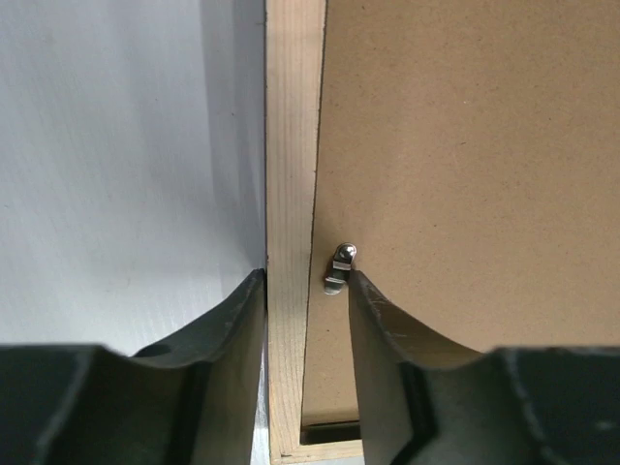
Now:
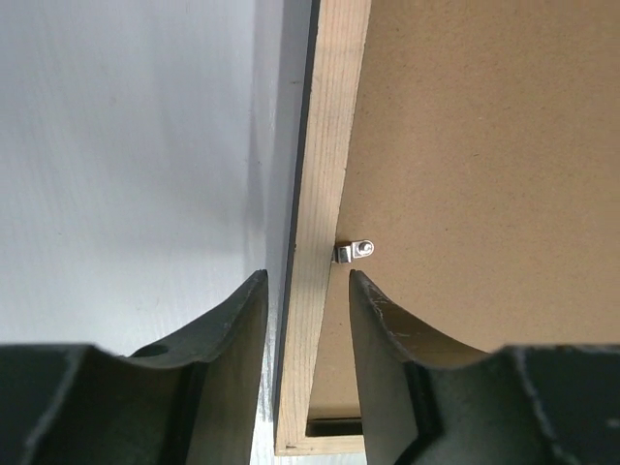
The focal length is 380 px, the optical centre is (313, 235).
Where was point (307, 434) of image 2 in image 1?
[302, 442]
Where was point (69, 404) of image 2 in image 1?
on the gripper
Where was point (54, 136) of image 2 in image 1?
out of view
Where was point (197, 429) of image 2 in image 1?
on the gripper
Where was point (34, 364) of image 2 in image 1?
on the gripper
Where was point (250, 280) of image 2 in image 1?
on the gripper
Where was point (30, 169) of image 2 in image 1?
out of view
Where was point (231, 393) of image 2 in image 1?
on the gripper
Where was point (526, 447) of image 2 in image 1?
on the gripper
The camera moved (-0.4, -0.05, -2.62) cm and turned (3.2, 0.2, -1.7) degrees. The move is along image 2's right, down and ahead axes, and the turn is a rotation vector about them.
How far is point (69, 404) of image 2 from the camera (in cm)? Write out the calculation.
Same point in image 1: it moves with the camera, so can't triangulate
Depth ~ 3.4 cm
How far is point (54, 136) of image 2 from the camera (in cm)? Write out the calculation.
Same point in image 1: out of view, so can't triangulate
Depth ~ 14.1 cm
